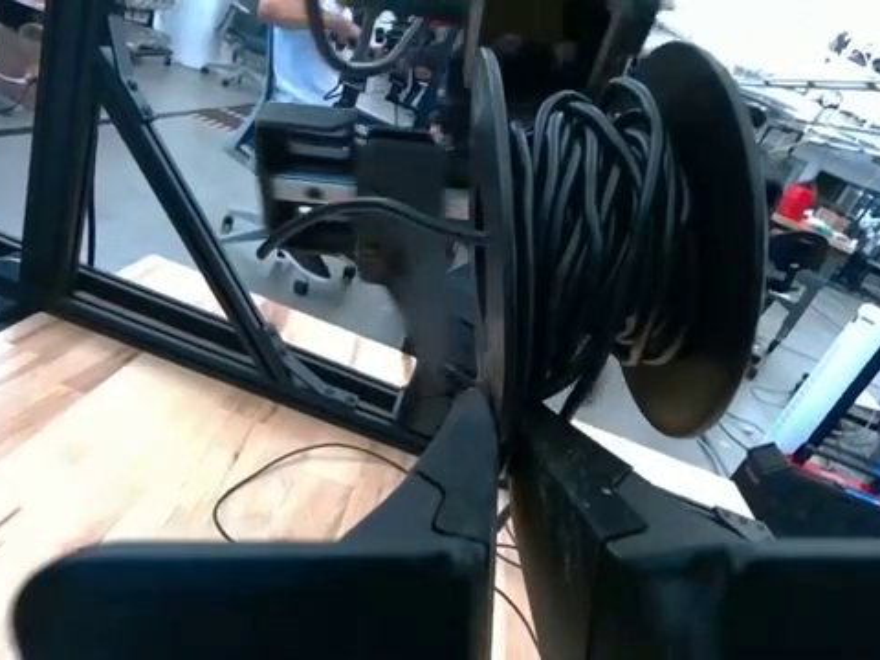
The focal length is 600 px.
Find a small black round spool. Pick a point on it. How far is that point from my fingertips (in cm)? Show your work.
Where the fingertips would meet: pixel (500, 427), depth ≈ 10.9 cm
Small black round spool: pixel (684, 391), depth ≈ 10.7 cm
Forward = object depth - fingertip depth = 10.7 - 10.9 = -0.2 cm
Right of the fingertips ≈ 3.3 cm
Down from the fingertips ≈ -0.7 cm
Distance = √(forward² + right² + down²) = √((-0.2)² + 3.3² + (-0.7)²) = 3.4 cm
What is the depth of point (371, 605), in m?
0.034
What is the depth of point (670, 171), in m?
0.103
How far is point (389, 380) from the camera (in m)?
0.624
